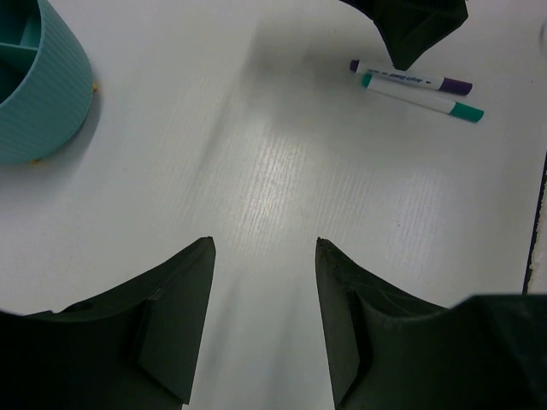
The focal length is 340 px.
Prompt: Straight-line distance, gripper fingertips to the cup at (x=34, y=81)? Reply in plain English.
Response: Straight-line range from the fingertips to the cup at (x=34, y=81): 20.8 centimeters.

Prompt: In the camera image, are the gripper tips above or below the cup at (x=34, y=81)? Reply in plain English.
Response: In the camera image, the gripper tips are below the cup at (x=34, y=81).

